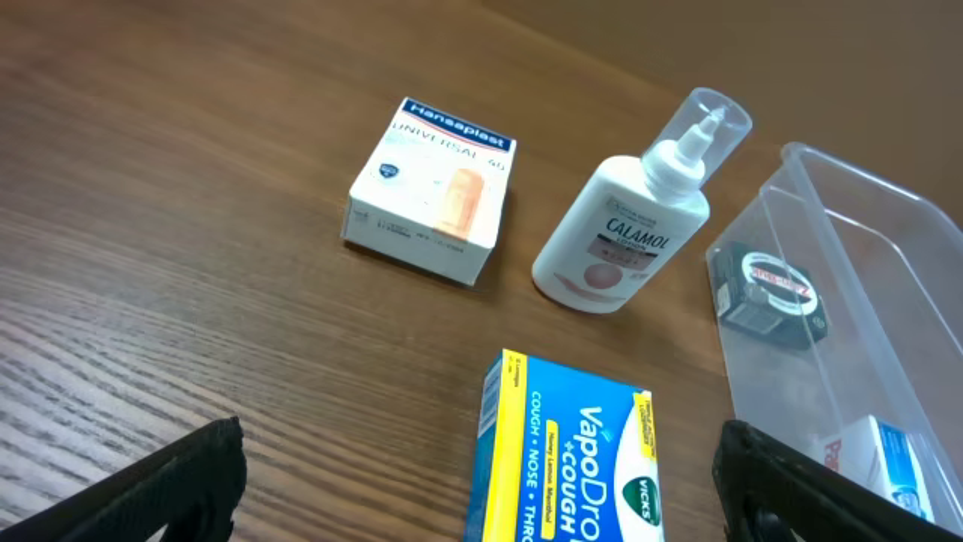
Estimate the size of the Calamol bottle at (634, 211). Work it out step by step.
Actual size ≈ 14.0 cm
Edge pixels: (552, 297), (738, 104)
Apparent size = √((738 − 552)² + (297 − 104)²) = 268 px
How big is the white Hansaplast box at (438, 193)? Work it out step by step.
Actual size ≈ 7.8 cm
Edge pixels: (365, 164), (499, 217)
Apparent size = √((499 − 365)² + (217 − 164)²) = 144 px
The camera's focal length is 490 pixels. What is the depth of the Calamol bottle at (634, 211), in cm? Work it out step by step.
Distance = focal length × actual size ÷ apparent size = 490 × 14.0 ÷ 268 = 25.6 cm
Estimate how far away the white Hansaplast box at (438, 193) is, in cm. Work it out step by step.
Distance = focal length × actual size ÷ apparent size = 490 × 7.8 ÷ 144 = 26.5 cm
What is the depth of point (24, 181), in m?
0.236
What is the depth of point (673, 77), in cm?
56.6
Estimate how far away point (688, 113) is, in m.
0.216
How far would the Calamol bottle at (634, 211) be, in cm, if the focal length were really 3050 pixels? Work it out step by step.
Distance = focal length × actual size ÷ apparent size = 3050 × 14.0 ÷ 268 = 159.3 cm
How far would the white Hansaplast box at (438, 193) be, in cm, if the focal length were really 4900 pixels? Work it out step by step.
Distance = focal length × actual size ÷ apparent size = 4900 × 7.8 ÷ 144 = 265.4 cm
